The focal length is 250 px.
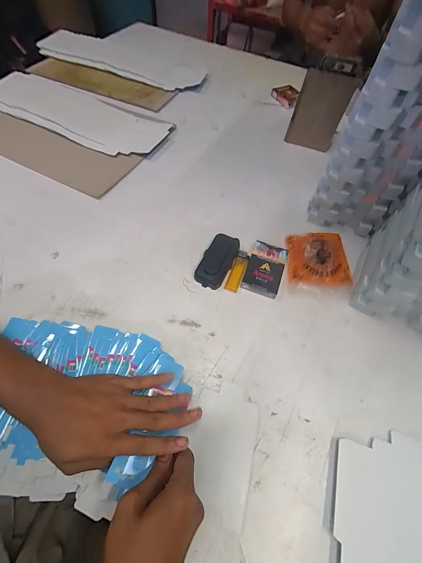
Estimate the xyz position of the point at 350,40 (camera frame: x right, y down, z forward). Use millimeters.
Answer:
(400, -689, 710)

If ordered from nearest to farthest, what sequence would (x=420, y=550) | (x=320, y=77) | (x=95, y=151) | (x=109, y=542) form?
1. (x=109, y=542)
2. (x=420, y=550)
3. (x=320, y=77)
4. (x=95, y=151)

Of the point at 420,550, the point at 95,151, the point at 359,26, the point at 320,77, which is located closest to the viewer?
the point at 420,550

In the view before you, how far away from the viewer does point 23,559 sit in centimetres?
30.2

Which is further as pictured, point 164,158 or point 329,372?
point 164,158

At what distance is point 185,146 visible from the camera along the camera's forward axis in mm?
623

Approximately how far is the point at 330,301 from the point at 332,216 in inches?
7.19

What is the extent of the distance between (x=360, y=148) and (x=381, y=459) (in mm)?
420

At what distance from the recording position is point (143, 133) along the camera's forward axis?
23.09 inches

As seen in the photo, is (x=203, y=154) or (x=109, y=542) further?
(x=203, y=154)

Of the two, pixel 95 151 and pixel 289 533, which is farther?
pixel 95 151

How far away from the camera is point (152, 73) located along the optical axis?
75.4cm

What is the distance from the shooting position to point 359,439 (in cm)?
31.9

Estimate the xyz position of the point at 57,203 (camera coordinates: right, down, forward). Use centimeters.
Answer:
(-31.3, -15.9, 50.4)

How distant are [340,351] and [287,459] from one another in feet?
0.56

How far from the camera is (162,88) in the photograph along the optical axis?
0.73m

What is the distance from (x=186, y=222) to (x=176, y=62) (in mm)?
653

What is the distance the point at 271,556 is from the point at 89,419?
244mm

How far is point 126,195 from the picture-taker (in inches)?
20.33

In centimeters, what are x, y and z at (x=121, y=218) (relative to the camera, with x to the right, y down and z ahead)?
(-17.6, -12.4, 48.8)

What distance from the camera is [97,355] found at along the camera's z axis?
33.4cm

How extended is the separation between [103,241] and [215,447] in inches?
14.95

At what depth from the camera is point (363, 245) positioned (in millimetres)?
501
